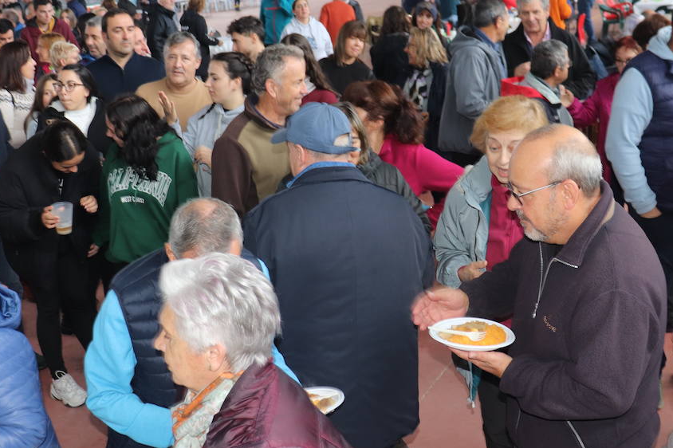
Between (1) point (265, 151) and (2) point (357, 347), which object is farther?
(1) point (265, 151)

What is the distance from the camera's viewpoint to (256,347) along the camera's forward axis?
1.75 metres

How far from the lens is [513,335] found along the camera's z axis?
2.32 metres

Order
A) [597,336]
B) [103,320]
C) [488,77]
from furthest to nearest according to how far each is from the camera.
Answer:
[488,77], [103,320], [597,336]

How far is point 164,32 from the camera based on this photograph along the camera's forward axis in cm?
924

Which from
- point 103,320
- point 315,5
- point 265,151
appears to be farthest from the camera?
point 315,5

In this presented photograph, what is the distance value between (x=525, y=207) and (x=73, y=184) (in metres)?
2.62

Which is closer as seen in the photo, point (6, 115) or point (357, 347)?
point (357, 347)

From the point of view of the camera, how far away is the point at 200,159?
4.27m

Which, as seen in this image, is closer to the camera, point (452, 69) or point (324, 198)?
point (324, 198)

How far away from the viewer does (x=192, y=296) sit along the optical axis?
173 centimetres

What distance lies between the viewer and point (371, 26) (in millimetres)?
10081

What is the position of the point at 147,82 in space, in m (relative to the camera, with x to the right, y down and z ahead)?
(-1.21, -0.91, 5.37)

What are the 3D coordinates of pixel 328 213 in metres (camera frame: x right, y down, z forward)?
(-0.02, -0.03, 2.53)

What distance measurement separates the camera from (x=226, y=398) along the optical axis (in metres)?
1.68

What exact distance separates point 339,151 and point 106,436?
226 centimetres

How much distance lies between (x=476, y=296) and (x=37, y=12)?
8021mm

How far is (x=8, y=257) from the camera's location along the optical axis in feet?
13.8

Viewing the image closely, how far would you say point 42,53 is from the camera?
6.07 metres

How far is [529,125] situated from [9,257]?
272cm

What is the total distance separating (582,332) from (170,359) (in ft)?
3.13

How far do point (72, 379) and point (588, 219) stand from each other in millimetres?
3200

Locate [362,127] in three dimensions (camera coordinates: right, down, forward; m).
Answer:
(0.10, -0.38, 3.30)
